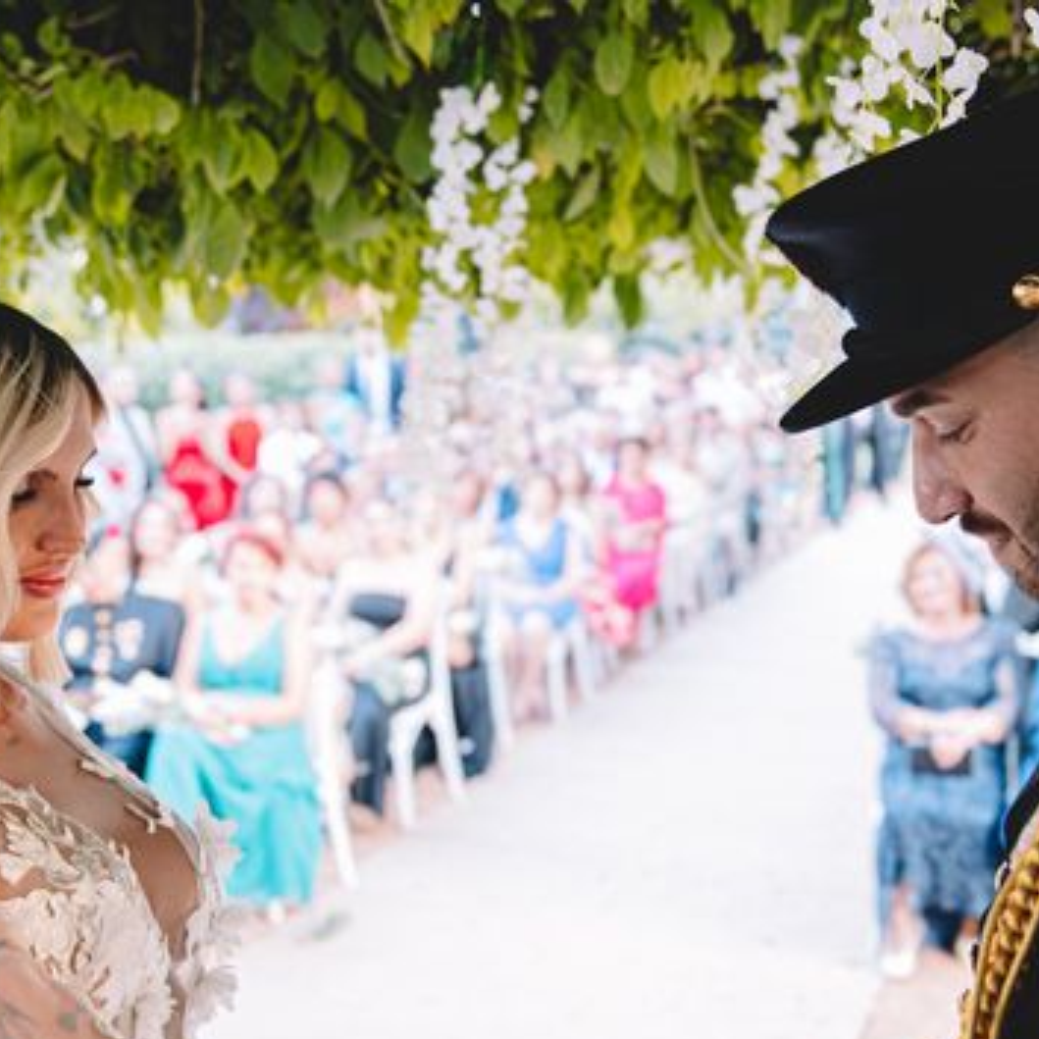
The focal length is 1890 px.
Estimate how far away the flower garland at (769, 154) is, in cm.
322.7
